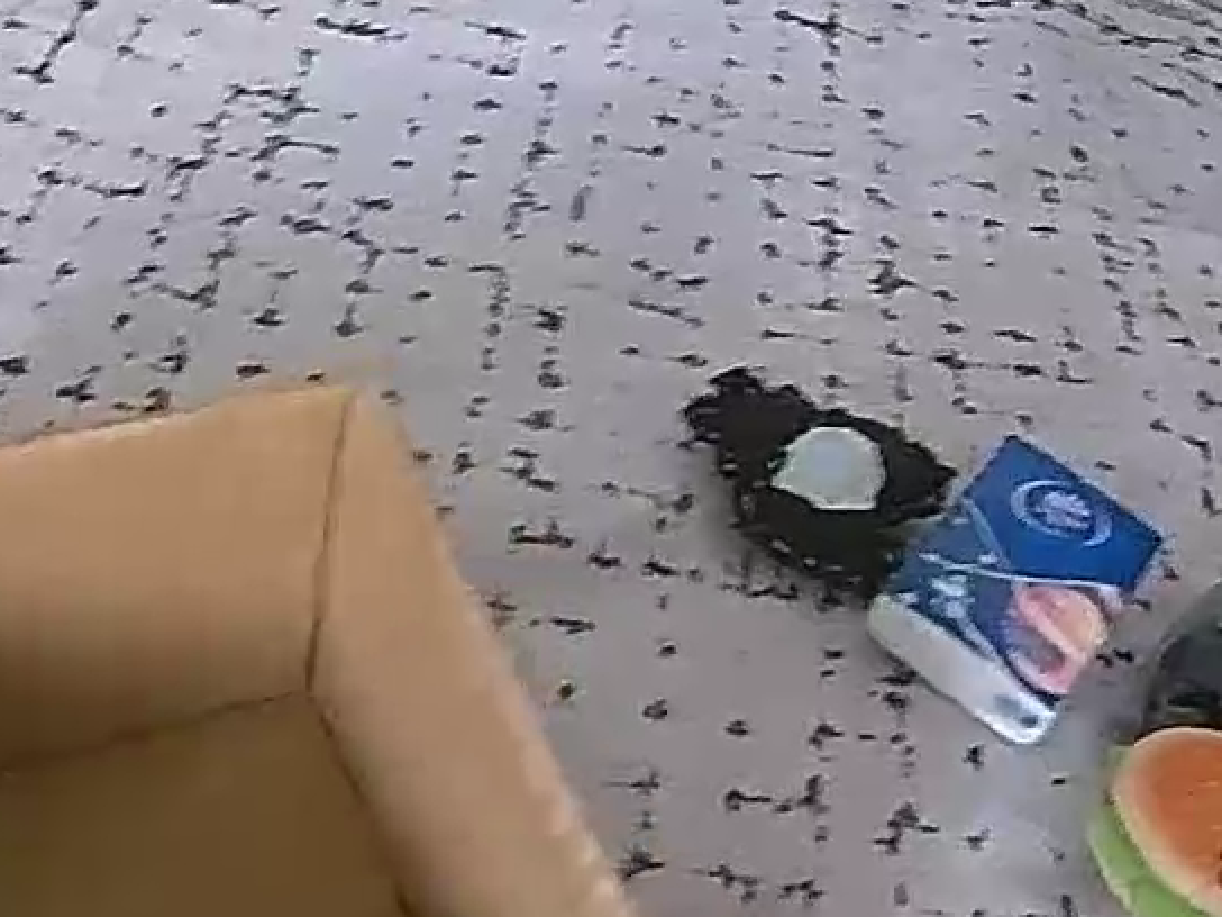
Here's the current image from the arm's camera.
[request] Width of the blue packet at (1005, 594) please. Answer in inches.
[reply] Approximately 2.0 inches.
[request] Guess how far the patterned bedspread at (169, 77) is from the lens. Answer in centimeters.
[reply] Approximately 52.0 centimeters.
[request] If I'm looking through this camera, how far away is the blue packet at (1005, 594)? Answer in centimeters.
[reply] Approximately 38.8 centimeters.
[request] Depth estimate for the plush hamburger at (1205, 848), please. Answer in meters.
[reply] Approximately 0.341 meters.
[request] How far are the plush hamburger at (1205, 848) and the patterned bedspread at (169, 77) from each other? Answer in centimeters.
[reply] Approximately 38.7 centimeters.
